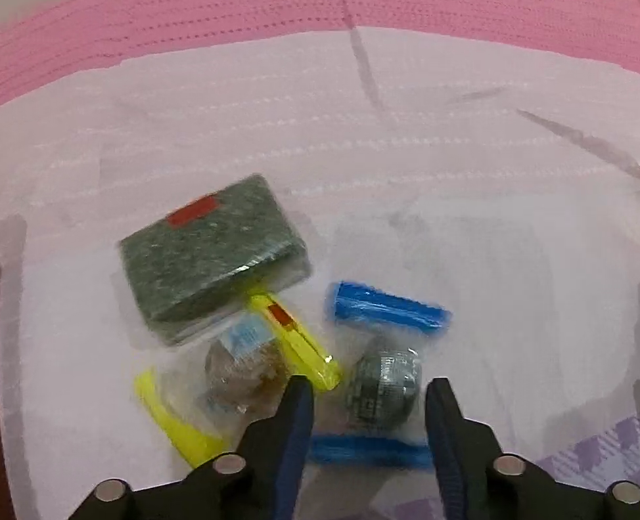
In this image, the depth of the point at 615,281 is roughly 15.5 centimetres.
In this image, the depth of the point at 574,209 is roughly 17.1 centimetres.
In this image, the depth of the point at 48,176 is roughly 17.0 centimetres.
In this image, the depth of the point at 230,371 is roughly 11.9 centimetres.
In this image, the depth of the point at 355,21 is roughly 22.4 centimetres.
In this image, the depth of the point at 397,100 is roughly 19.3 centimetres.
